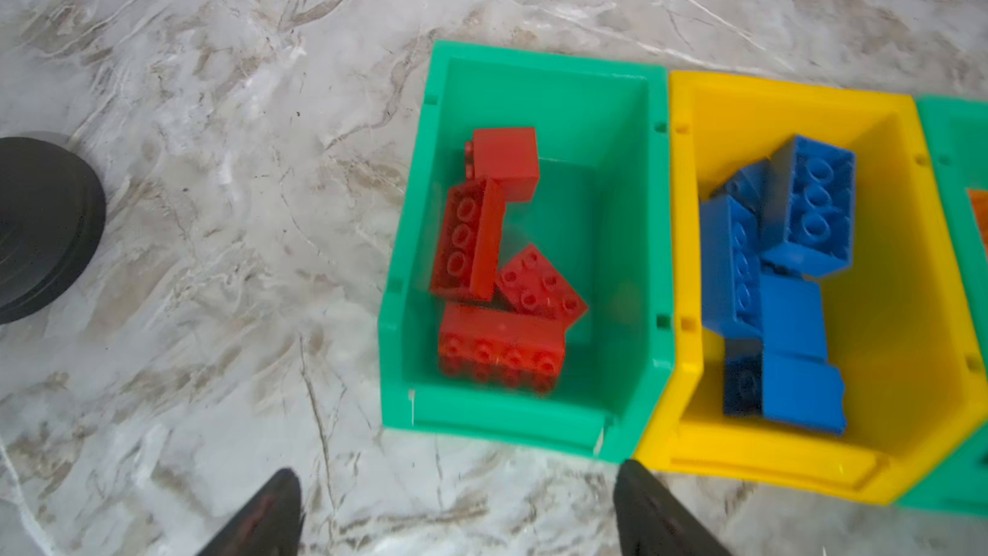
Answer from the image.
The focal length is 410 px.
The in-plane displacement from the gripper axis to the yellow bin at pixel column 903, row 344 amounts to 20.4 centimeters right and 3.0 centimeters down.
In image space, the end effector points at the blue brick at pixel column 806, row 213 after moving up.
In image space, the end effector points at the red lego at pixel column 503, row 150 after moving up.
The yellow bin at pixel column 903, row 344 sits 22.3 centimeters from the gripper's fingertips.
